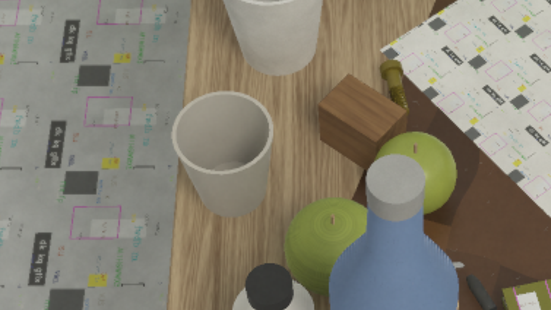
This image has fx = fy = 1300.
The z-distance from the camera to the cup at <222, 146> is 1014 mm.
The distance separating the plug at <484, 299> and the cup at <222, 146> is roughly 236 mm.
Comparing the plug at <484, 299> with point <108, 177>, the object at greater depth is point <108, 177>.
By my estimate, point <477, 300> is 943 mm from the camera.
Compared with point <212, 100>, point <161, 116> is farther from the lens by 1088 mm.
